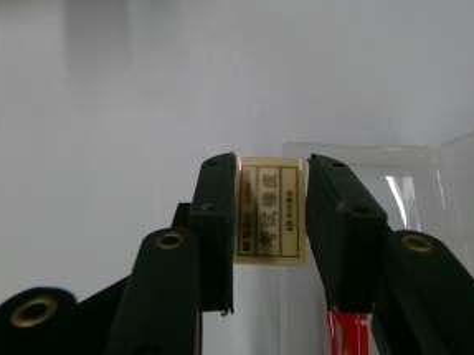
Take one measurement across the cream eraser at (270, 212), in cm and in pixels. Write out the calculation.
True size: about 2.8 cm
Edge pixels: (270, 157), (270, 263)
Size in the image = 263 - 157 = 106 px
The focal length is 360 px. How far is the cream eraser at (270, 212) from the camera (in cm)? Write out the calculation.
Depth = focal length * true size / size in the image = 360 * 2.8 / 106 = 9.5 cm
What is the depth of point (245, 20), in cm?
22.8
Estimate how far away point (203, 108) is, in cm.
20.2
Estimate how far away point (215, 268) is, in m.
0.074
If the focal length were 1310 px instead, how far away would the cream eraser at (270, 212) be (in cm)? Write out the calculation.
Depth = focal length * true size / size in the image = 1310 * 2.8 / 106 = 34.6 cm
